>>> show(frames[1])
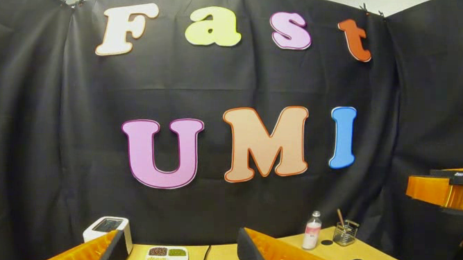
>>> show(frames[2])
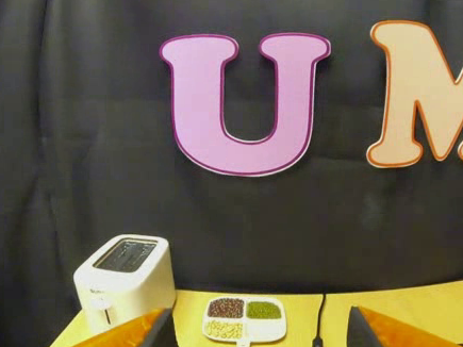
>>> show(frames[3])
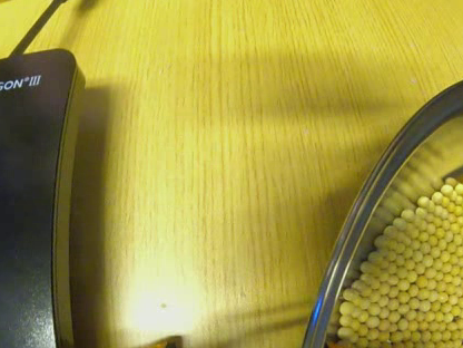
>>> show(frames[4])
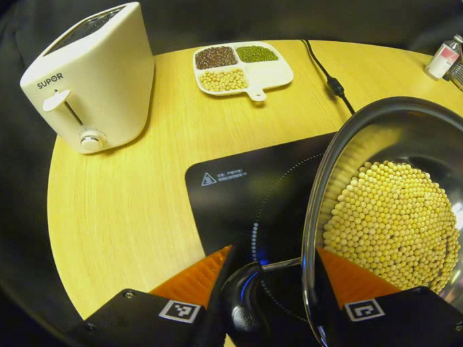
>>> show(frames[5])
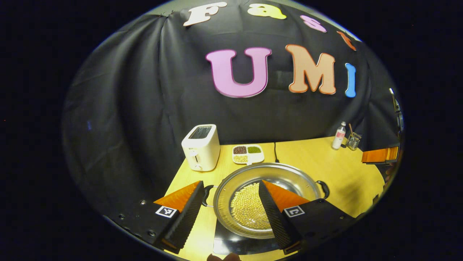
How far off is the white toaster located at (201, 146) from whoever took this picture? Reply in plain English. Depth: 17 in.
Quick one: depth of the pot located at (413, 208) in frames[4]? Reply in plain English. Somewhere near 6 in.
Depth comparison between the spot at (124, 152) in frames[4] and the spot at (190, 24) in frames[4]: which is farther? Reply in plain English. The spot at (190, 24) in frames[4] is more distant.
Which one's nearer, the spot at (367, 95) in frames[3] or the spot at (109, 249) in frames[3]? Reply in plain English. The spot at (109, 249) in frames[3] is in front.
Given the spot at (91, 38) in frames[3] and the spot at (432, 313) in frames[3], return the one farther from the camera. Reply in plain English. I think the spot at (91, 38) in frames[3].
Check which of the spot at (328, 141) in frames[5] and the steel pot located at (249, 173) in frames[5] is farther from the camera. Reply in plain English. Looks like the spot at (328, 141) in frames[5].
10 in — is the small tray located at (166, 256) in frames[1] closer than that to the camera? No.
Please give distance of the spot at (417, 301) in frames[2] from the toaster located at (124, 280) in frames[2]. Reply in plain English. 24 in or so.
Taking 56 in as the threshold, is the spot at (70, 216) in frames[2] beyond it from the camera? No.
